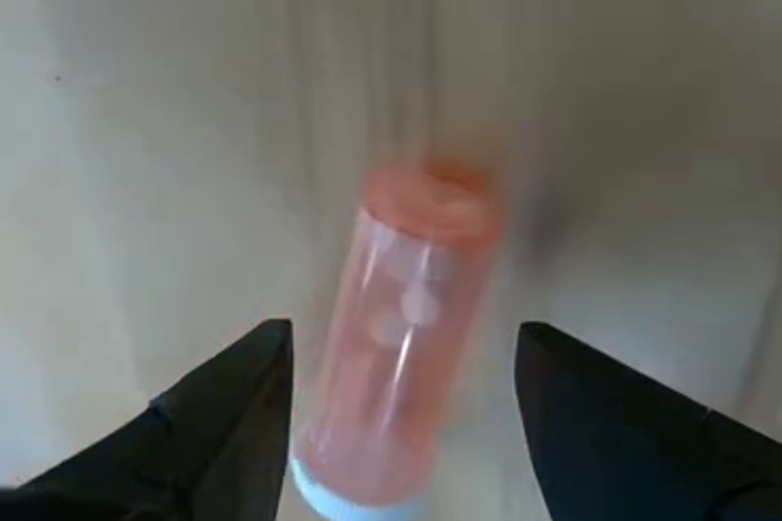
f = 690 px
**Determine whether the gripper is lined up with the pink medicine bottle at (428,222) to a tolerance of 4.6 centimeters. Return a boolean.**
true

